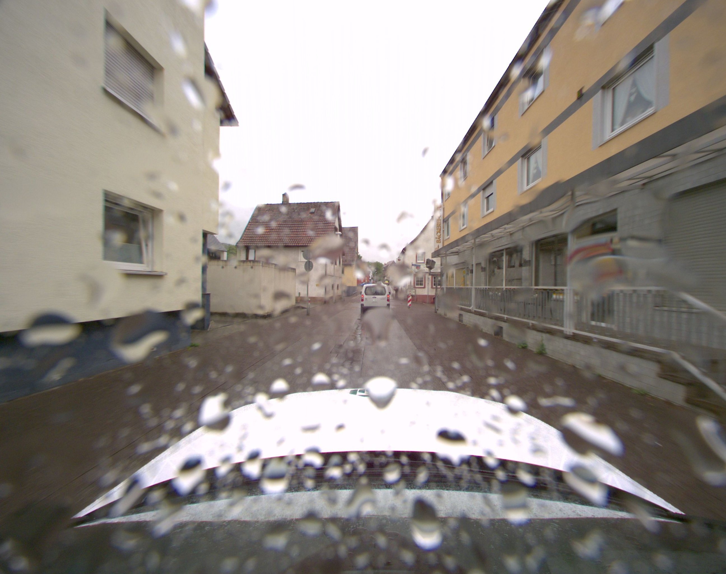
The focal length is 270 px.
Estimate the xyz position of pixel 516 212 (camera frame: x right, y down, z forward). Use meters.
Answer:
(3.72, -1.80, 6.79)

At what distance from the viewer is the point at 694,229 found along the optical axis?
4.49 m

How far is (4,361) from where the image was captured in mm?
3227

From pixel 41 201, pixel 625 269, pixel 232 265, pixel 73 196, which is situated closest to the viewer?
pixel 41 201

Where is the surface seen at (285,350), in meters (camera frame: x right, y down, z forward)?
(-2.04, 1.58, 6.71)

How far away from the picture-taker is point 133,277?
4.80 metres

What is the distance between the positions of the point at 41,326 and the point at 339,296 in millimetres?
26524

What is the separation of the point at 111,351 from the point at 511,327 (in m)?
8.49

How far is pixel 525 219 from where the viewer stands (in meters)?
7.91

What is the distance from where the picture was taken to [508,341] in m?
7.22

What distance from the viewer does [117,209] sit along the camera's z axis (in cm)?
490

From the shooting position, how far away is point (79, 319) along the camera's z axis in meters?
3.92

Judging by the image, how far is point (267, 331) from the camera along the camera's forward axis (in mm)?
8895

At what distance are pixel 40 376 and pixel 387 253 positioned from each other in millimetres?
18883

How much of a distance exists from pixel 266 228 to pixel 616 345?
26529 millimetres

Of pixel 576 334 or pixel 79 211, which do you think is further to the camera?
pixel 576 334

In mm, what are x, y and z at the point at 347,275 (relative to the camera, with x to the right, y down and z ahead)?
(-2981, -1361, 40020)

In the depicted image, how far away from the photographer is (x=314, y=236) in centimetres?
2491

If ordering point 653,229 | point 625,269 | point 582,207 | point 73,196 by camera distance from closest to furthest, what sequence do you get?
point 73,196 → point 653,229 → point 625,269 → point 582,207

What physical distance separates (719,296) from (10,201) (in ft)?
31.6

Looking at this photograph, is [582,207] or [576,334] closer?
[576,334]

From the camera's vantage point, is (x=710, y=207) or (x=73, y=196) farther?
(x=710, y=207)

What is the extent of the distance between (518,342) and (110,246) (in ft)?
27.7
